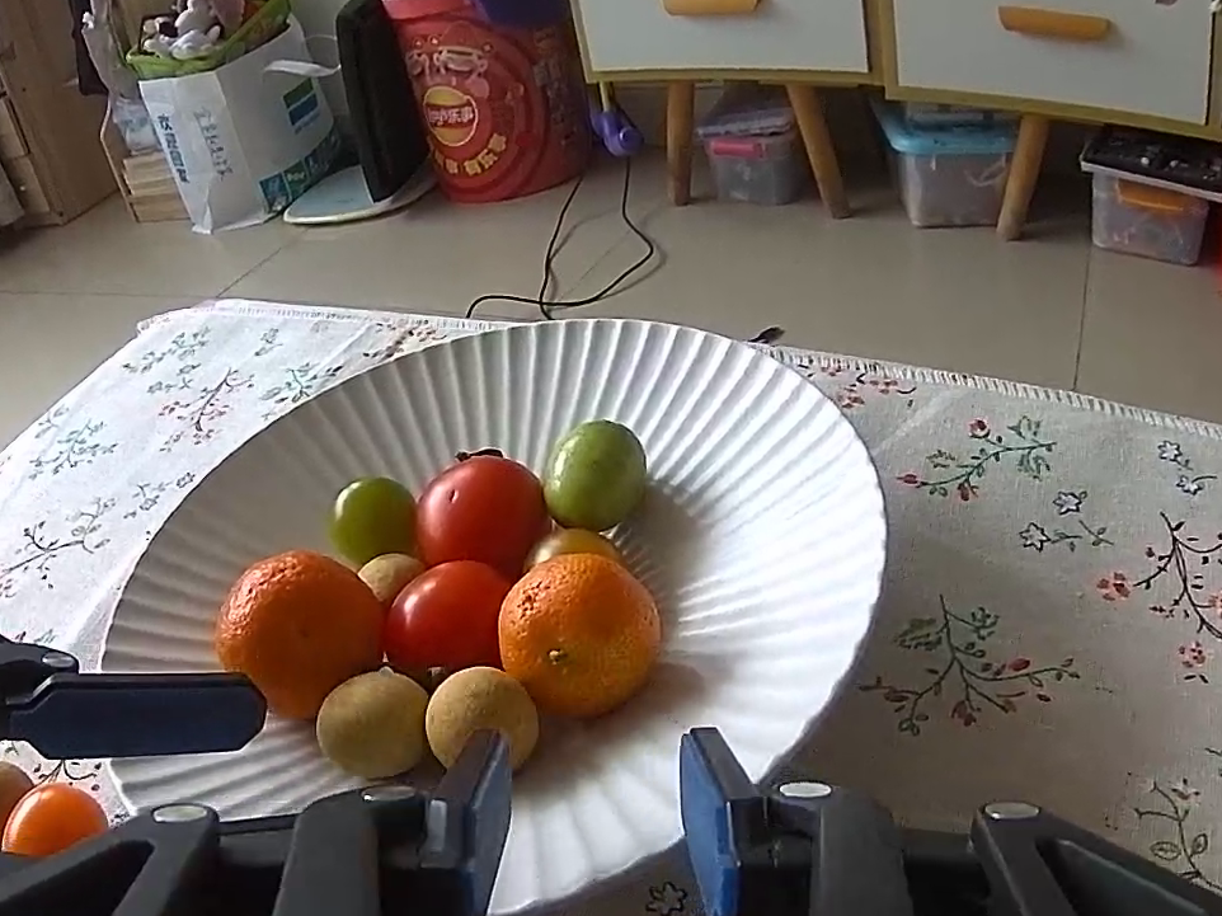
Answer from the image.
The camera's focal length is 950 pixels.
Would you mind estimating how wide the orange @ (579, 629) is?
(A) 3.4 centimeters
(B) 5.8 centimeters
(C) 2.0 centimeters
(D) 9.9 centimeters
(A)
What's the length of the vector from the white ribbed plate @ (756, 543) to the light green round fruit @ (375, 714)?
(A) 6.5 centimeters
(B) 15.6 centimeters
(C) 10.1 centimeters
(C)
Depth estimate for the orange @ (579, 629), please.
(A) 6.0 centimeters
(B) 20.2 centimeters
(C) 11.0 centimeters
(B)
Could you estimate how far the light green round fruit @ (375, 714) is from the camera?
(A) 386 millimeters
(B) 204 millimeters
(B)
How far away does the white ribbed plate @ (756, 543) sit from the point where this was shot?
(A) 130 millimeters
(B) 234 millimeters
(B)
